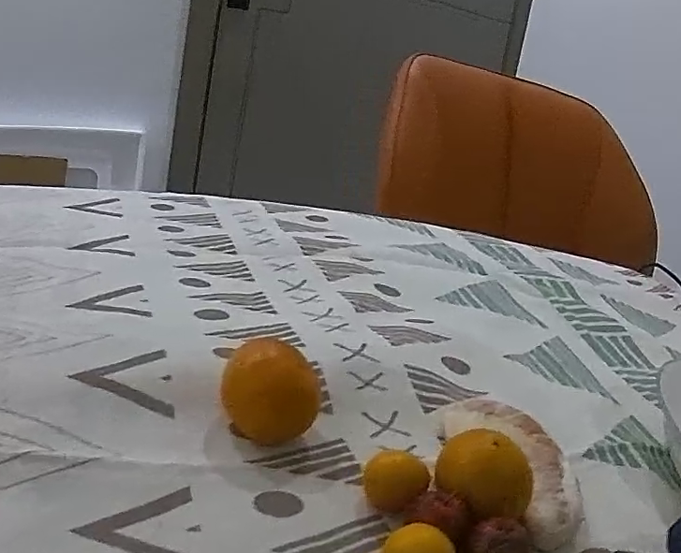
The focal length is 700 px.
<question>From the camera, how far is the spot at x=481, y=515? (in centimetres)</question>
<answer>Approximately 23.9 cm.</answer>
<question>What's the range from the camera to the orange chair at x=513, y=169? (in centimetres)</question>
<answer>It's roughly 95.0 cm from the lens.</answer>
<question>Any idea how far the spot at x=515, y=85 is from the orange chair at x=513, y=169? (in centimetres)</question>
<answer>The distance is about 13.2 cm.</answer>
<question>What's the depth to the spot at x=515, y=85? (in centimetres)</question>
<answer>I'd estimate 97.3 cm.</answer>
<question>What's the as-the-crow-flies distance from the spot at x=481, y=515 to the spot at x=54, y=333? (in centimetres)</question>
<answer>Close to 20.7 cm.</answer>
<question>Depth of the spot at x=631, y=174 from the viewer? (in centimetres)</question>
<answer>Approximately 96.6 cm.</answer>
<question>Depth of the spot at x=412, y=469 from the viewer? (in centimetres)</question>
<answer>I'd estimate 24.8 cm.</answer>
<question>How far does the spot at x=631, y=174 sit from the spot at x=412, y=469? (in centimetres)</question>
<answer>It's about 85.8 cm.</answer>
